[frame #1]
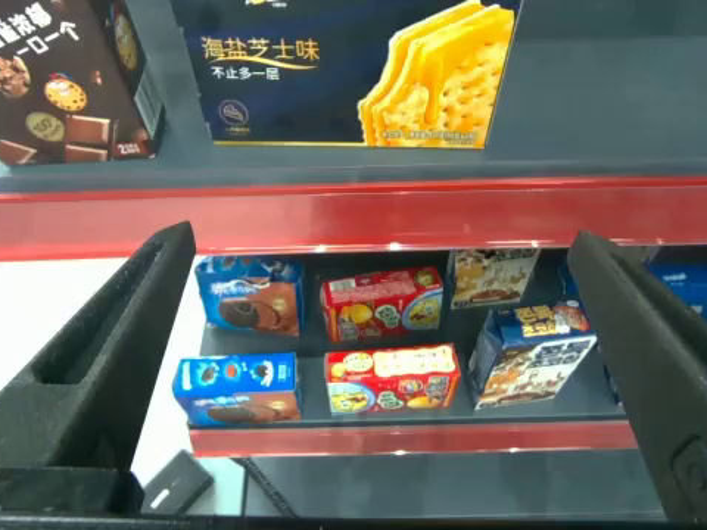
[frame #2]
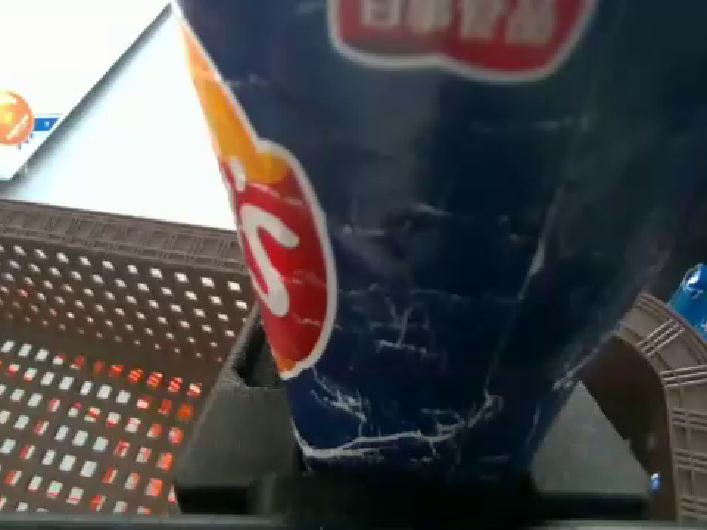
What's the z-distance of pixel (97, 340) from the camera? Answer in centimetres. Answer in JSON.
{"estimate_cm": 24.1}

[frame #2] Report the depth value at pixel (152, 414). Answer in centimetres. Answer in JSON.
{"estimate_cm": 22.9}

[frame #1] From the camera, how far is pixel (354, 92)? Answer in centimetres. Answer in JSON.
{"estimate_cm": 24.2}

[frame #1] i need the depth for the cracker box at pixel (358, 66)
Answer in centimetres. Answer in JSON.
{"estimate_cm": 23.1}

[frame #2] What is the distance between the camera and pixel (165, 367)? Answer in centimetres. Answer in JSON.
{"estimate_cm": 23.6}

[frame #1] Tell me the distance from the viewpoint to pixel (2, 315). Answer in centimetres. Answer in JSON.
{"estimate_cm": 119.6}

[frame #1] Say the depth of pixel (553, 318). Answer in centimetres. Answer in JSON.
{"estimate_cm": 48.6}

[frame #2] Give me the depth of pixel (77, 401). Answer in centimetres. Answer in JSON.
{"estimate_cm": 23.5}

